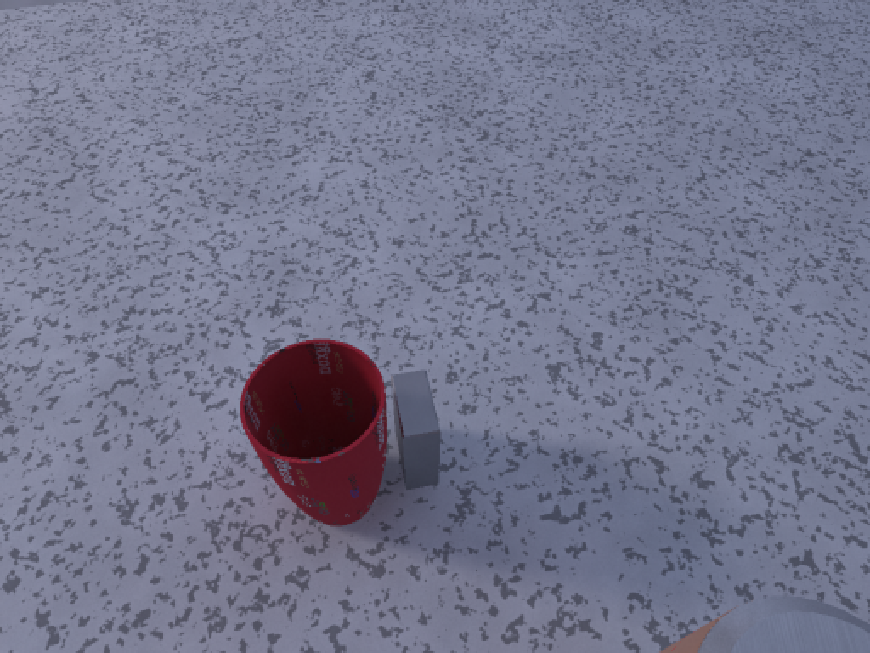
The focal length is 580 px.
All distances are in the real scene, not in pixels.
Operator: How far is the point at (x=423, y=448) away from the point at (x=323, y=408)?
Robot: 50 millimetres
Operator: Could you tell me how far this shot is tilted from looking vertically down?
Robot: 39 degrees
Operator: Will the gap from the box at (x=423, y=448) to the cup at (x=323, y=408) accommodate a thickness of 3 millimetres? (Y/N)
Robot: Y
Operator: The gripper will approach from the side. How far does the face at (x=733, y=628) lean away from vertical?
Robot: 46 degrees
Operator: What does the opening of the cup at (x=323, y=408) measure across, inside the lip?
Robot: 49 millimetres
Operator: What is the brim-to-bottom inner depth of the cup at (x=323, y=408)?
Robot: 81 millimetres
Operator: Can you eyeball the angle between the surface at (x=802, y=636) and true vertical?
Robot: 90 degrees
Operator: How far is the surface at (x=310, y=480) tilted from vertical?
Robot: 2 degrees
